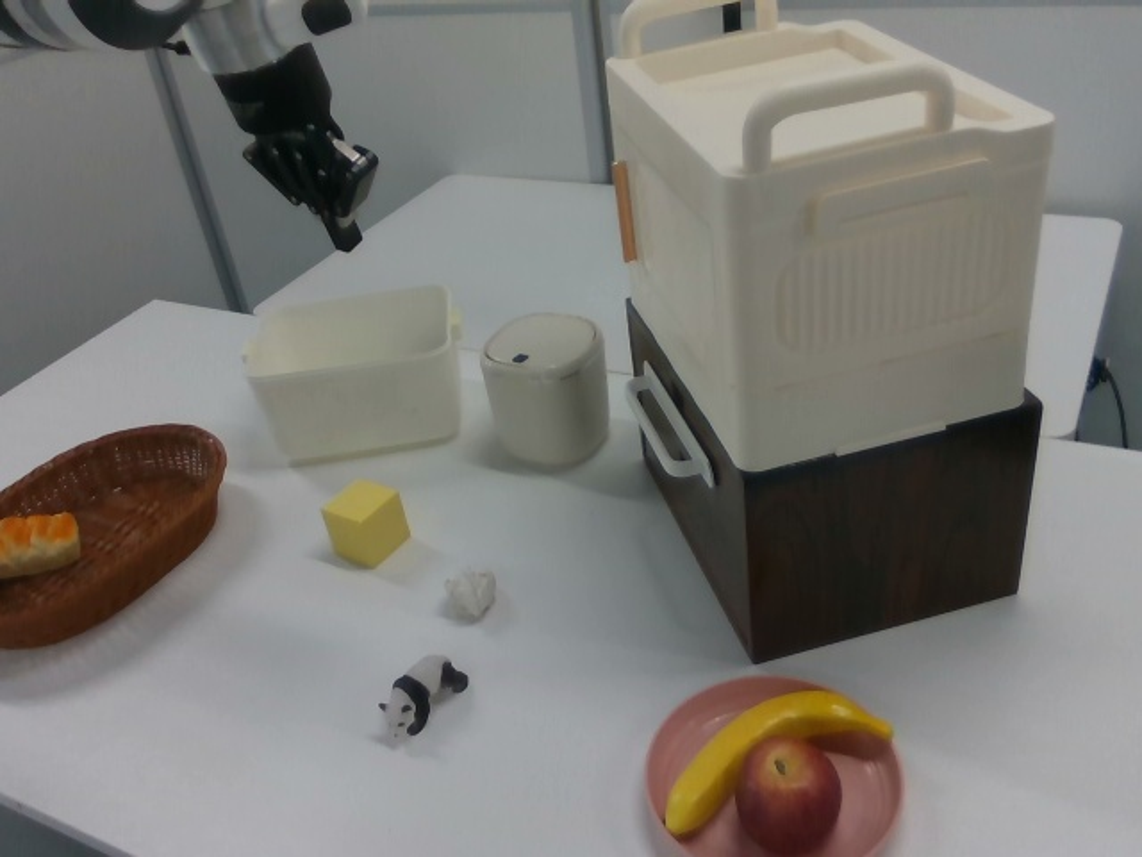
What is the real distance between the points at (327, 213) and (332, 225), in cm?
1.5
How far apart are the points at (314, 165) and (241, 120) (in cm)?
6.3
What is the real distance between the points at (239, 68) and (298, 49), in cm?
5.4
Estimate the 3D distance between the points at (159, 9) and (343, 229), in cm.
26.1
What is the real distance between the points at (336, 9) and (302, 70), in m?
0.05
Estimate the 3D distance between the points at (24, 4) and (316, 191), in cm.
24.9
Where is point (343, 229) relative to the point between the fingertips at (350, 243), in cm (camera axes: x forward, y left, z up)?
-2.4, 0.1, 0.8
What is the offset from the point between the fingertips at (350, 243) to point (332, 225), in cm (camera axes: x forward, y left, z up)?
-2.7, 0.9, 1.0
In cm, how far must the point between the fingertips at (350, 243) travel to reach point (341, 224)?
3.1
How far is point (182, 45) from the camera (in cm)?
76.3
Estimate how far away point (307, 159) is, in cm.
82.0
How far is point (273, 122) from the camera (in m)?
0.78
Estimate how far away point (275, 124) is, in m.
0.78
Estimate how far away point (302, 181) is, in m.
0.85
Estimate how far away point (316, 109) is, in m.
0.79
